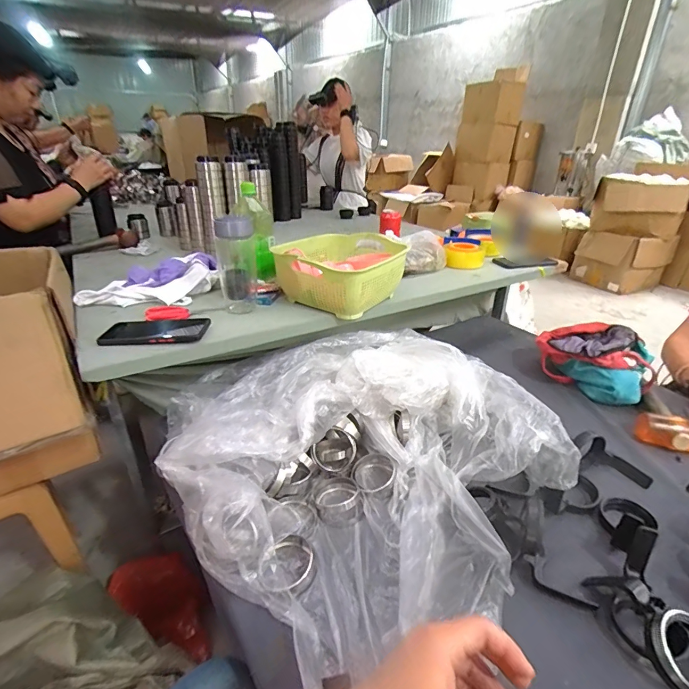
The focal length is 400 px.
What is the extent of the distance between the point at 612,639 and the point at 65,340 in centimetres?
83.8

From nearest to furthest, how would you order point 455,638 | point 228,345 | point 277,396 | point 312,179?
point 455,638 < point 277,396 < point 228,345 < point 312,179

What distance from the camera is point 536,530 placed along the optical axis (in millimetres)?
507

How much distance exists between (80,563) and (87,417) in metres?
0.391

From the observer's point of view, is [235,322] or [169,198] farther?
[169,198]

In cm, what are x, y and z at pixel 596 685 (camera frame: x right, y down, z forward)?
(26.0, 35.3, 41.4)

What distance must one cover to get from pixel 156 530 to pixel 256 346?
0.567 m

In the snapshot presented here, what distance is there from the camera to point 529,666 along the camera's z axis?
271 millimetres

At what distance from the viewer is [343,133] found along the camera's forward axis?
2262 mm

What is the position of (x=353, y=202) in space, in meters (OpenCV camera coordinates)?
(0.057, -0.868, 2.448)

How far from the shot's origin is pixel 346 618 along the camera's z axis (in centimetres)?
45.2

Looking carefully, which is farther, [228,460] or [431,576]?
[228,460]

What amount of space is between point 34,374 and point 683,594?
91.8 centimetres

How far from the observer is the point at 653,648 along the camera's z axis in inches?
16.31

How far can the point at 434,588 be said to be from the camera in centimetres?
44.7

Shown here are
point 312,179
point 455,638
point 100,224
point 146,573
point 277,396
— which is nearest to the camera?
point 455,638

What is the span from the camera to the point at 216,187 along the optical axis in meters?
1.078

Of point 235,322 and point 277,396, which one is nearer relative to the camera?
point 277,396

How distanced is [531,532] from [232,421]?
1.395 feet

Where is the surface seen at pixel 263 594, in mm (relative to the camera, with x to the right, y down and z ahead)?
(-94, 291, 466)

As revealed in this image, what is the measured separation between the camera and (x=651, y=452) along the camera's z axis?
0.702 meters

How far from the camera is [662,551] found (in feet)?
1.776

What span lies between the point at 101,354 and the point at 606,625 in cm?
76.7
